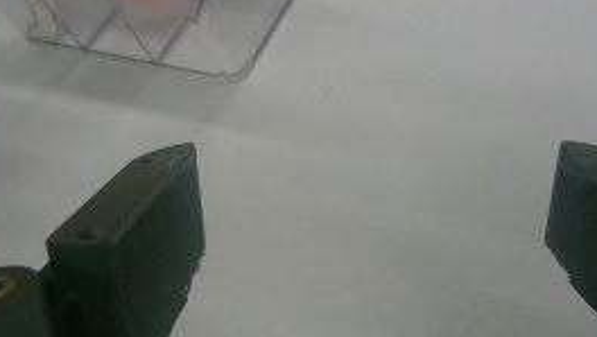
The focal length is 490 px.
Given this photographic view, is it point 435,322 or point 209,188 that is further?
point 209,188

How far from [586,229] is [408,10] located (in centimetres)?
14.3

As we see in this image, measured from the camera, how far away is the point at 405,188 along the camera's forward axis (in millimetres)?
159

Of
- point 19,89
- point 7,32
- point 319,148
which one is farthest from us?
point 7,32

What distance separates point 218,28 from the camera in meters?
0.183

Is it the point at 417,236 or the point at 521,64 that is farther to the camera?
the point at 521,64

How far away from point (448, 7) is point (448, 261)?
110 mm

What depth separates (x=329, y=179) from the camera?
16.8cm

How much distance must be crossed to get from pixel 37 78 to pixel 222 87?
9.3cm

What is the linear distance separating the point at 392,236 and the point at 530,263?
0.134ft

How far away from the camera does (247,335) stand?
14.5 cm

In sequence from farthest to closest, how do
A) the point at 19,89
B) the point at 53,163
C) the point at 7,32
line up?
the point at 7,32, the point at 19,89, the point at 53,163

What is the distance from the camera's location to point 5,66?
0.244m

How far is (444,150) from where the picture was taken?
163 millimetres

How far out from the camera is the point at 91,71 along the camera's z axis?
228 millimetres

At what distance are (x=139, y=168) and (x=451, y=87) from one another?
0.404 ft

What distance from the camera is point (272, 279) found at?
0.153m

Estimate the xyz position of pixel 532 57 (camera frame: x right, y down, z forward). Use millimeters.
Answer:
(86, -41, 175)

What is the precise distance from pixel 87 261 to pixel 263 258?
0.300 feet

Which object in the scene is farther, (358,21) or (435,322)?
(358,21)

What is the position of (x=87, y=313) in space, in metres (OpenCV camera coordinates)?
(-0.030, 0.020, 0.071)

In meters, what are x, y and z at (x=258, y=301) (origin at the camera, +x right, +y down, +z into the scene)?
(-0.012, 0.041, 0.150)

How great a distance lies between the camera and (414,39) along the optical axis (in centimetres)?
19.3
